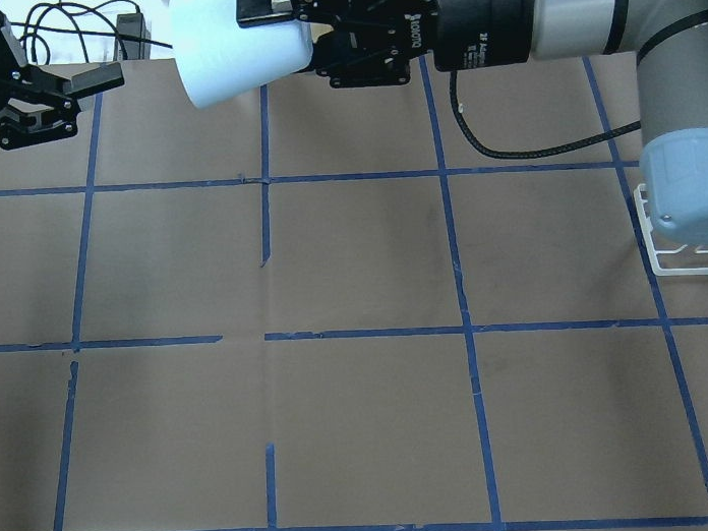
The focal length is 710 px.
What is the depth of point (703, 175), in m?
0.37
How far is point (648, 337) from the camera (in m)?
0.86
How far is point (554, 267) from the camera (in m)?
0.90
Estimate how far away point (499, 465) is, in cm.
80.2
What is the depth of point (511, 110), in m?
1.01
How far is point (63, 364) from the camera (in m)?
0.89
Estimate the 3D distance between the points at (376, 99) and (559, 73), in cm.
26.8
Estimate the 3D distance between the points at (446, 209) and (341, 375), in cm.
28.0
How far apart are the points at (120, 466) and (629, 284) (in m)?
0.66
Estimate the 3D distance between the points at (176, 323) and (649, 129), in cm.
60.3
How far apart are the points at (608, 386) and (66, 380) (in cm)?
64.8
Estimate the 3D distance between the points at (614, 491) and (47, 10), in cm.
114.4
